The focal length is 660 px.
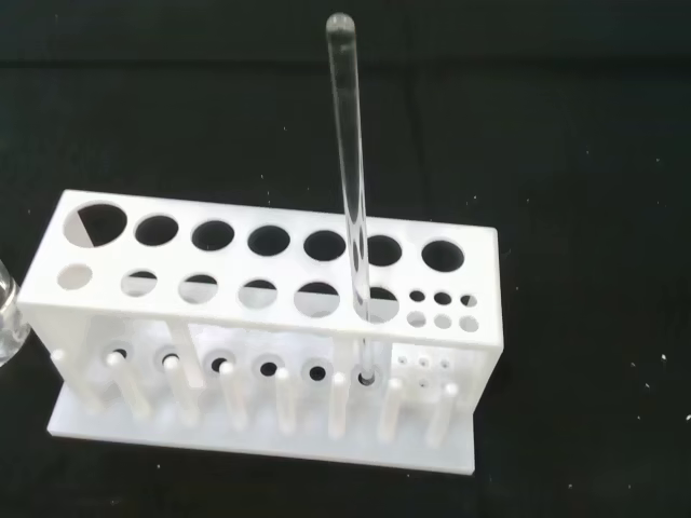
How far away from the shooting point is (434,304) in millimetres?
310

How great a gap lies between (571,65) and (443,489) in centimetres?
38.0

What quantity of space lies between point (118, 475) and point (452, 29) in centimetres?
44.6

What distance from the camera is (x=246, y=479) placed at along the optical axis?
13.73 inches

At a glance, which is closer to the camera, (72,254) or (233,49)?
(72,254)

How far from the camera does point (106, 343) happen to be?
14.94 inches

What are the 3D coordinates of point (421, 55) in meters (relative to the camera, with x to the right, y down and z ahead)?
(0.062, -0.174, 0.560)

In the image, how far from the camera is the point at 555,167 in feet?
1.605

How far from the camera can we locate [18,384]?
1.230 ft

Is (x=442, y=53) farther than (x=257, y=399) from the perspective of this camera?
Yes

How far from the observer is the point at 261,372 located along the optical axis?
1.245 ft

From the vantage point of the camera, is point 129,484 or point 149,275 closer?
point 149,275

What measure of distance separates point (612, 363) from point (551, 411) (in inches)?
2.08

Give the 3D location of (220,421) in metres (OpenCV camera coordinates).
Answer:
(-0.070, 0.088, 0.360)

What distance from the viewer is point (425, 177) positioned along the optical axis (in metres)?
0.479

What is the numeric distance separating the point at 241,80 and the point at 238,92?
1.4cm

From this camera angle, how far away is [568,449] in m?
0.365

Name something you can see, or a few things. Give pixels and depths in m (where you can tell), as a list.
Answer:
- white test tube rack (271, 325): 0.301 m
- glass rod (351, 162)
